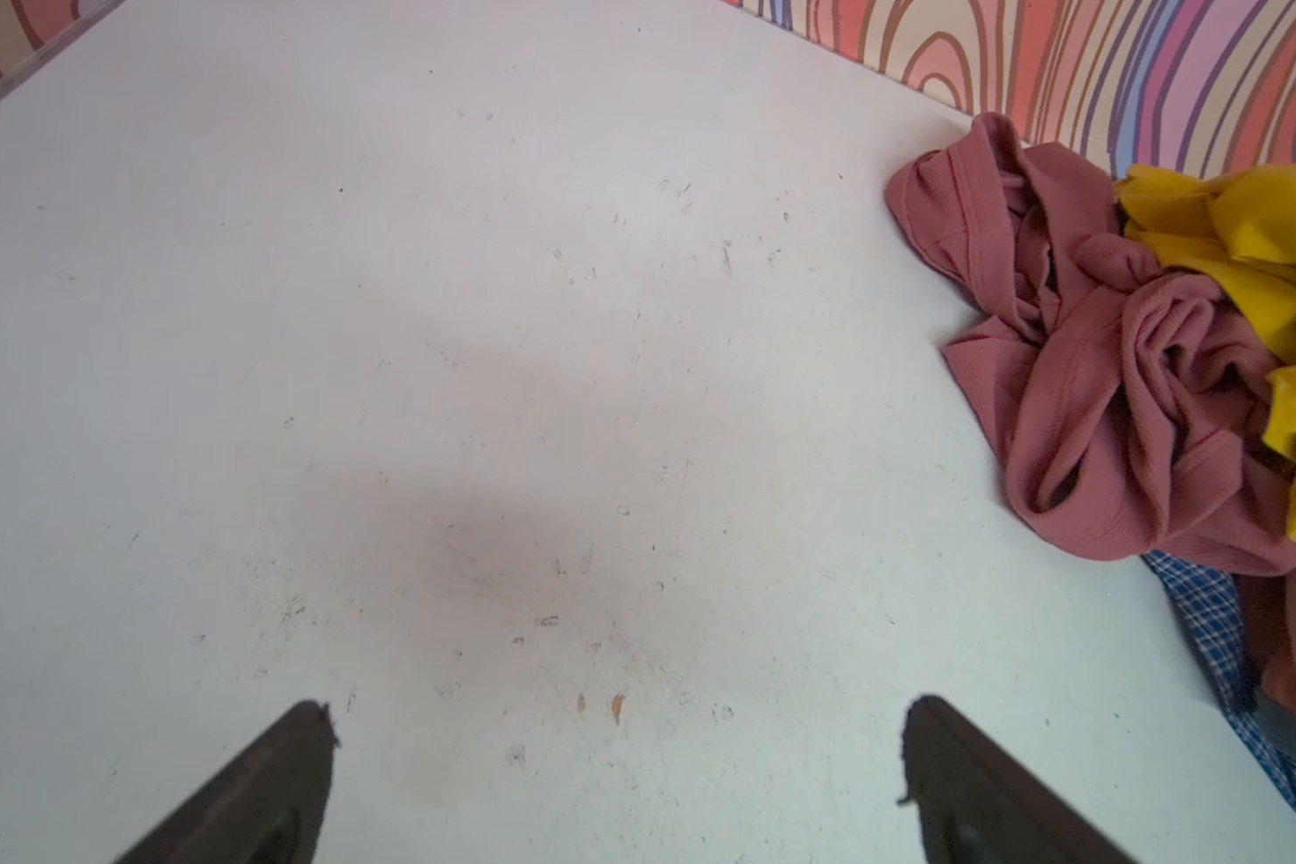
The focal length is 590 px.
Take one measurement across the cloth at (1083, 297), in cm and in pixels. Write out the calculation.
Real size ≈ 25.1 cm
Edge pixels: (1005, 119), (1199, 561)
Size in pixels = √((1199 − 1005)² + (561 − 119)²) = 483 px
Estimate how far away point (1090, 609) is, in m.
0.262
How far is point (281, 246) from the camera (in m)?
0.242
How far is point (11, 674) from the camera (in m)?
0.166
